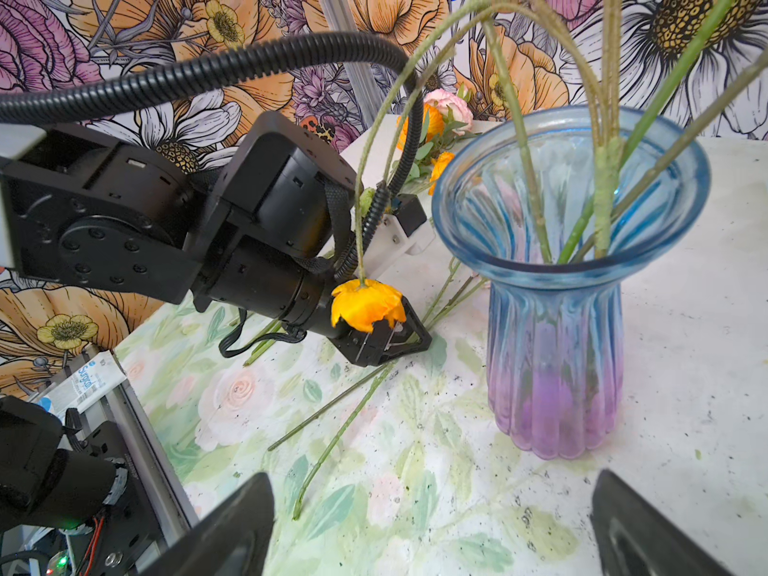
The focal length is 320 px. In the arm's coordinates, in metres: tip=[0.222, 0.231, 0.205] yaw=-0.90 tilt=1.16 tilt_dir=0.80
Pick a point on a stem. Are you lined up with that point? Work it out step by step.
Stem: pixel (282, 440)
Where the gripper would land if it went straight down: (501, 546)
Gap right in the picture ≈ -0.219 m
Gap up in the picture ≈ 0.092 m
Picture right, in the arm's axes = (cos(yaw), sin(yaw)) = (cos(-0.90), sin(-0.90)) = (0.622, -0.783)
Picture up, in the arm's axes = (-sin(yaw), cos(yaw)) = (0.783, 0.622)
Move = gap right × picture right + gap up × picture up = -0.219 × (0.622, -0.783) + 0.092 × (0.783, 0.622) = (-0.064, 0.229) m
Target = tip + move = (0.222, 0.231) + (-0.064, 0.229) = (0.158, 0.460) m
Distance to move = √((-0.064)² + 0.229²) = 0.238 m
Lined up (within 0.02 m)? 0.238 ≥ 0.02, so no
